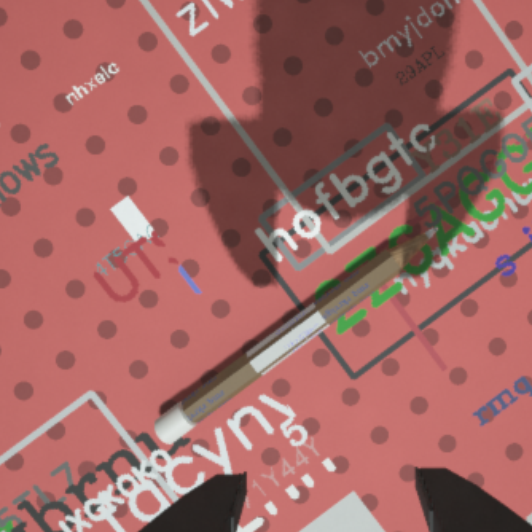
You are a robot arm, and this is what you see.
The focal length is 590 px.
Input: To grab the pencil, do I steer left or right?
Output: left
Input: Relative to the claw's center line in the wrist camera, how far up or down is the pencil? Spell it out.
Output: up by two centimetres
Input: What's the along-axis gap between the gripper tips and the pencil? Spell it out.
Output: six centimetres
Input: For the fingers to point straight at point x=352, y=77, how much horizontal and vertical travel is needed? Spell it out.
Output: right by one centimetre, up by twelve centimetres
Input: Approach-axis distance from fingertips to point x=348, y=456, please. Spell it out.
Output: eight centimetres
